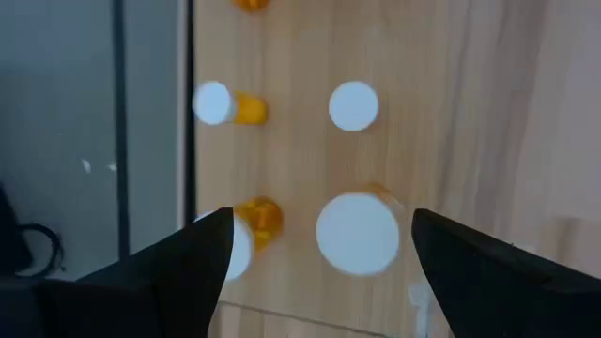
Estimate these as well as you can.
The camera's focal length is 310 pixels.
What would it take, sideways and vertically, for the arm to point at the round white cap seen at column 213, row 103? (in millimetres)
61 to the left; 33 up
How far ahead along the tool axis is the round white cap seen at column 213, row 103 from the TCP? (in millimetres) Digits only.
79
